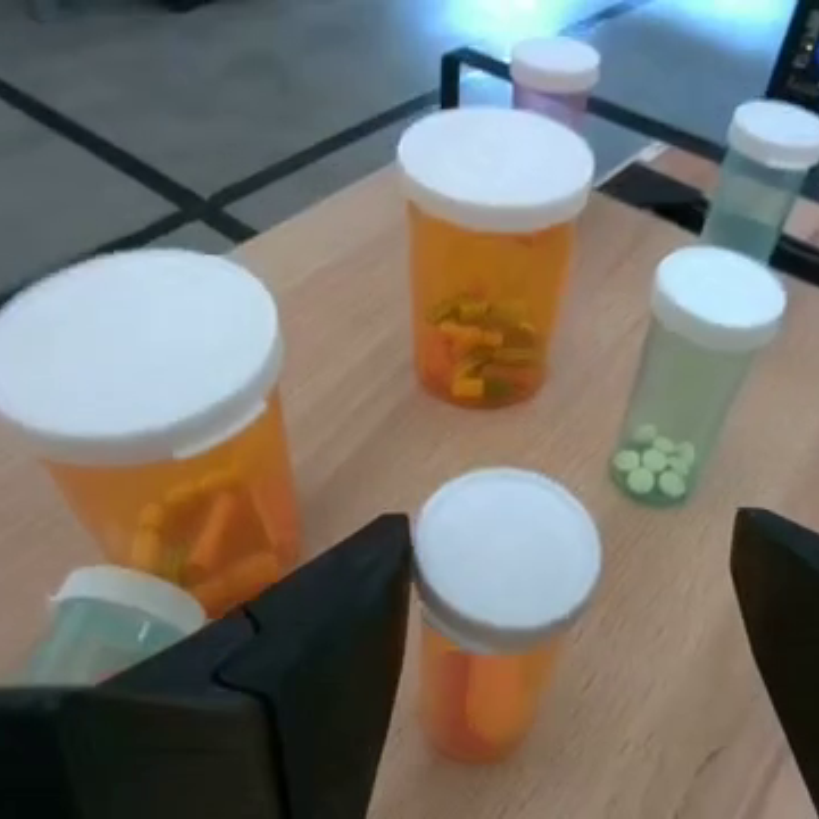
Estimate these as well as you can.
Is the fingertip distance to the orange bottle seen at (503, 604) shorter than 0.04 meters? Yes
